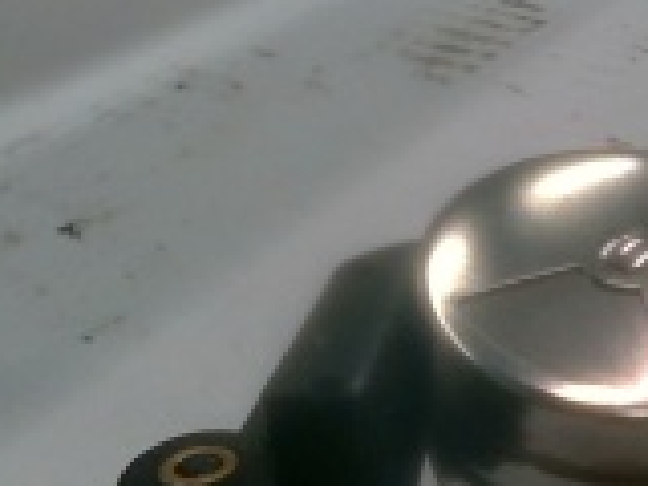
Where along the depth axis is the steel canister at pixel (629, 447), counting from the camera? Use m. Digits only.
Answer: 0.064
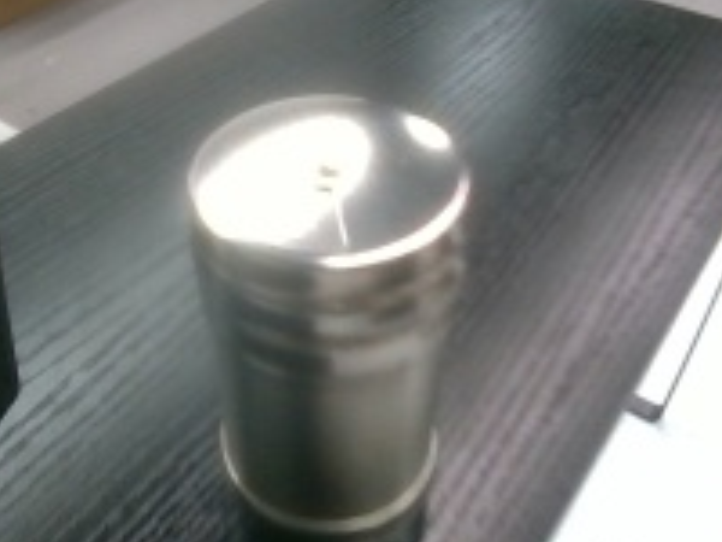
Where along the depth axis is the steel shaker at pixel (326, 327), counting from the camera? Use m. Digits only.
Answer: 0.104
